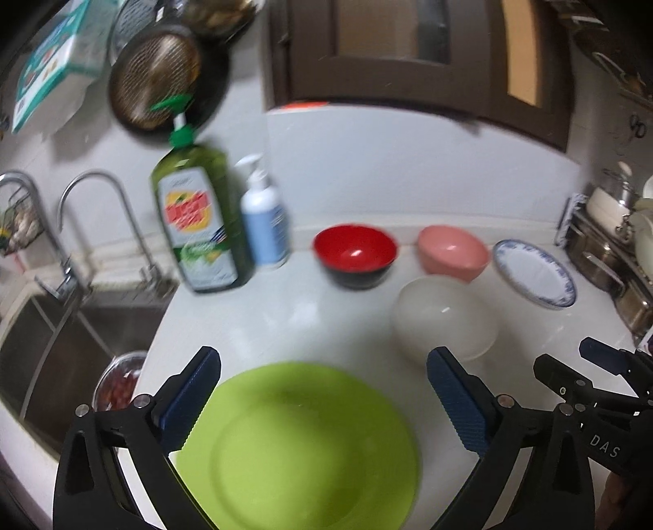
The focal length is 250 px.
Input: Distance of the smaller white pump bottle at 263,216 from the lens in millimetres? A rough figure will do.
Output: 326 millimeters.
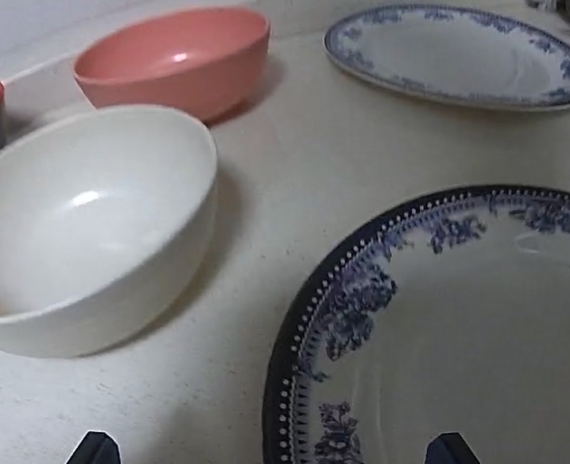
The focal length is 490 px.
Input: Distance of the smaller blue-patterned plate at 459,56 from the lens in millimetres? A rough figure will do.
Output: 348 millimeters.
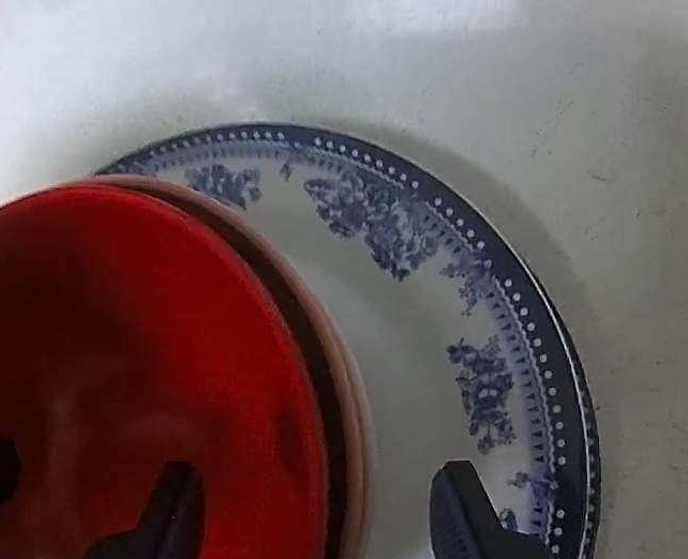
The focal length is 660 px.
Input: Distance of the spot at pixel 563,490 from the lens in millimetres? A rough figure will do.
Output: 142 millimeters.
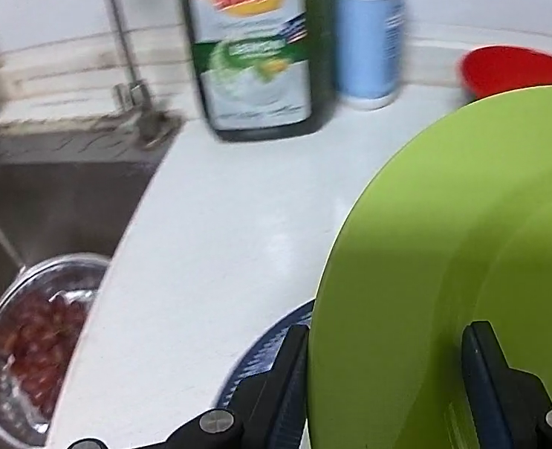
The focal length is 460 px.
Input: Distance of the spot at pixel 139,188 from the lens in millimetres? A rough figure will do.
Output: 414 millimeters.
